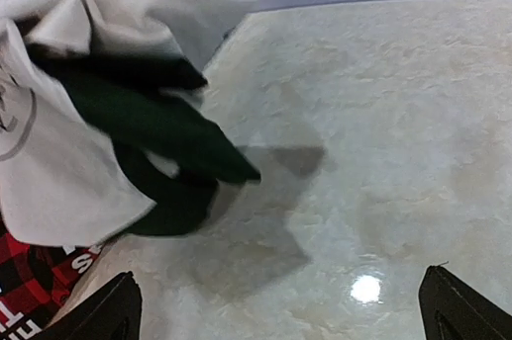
- To push the red plaid shirt @ (14, 283) out of the shot without it ever being centred, should the camera turn left or right?
- Right
- If the red plaid shirt @ (14, 283) were slid straight up to the top edge of the photo, would it still be in the right half?
- No
- To make the centring error on the white cloth @ (64, 191) worse, should the camera be rotated left or right?
- Right
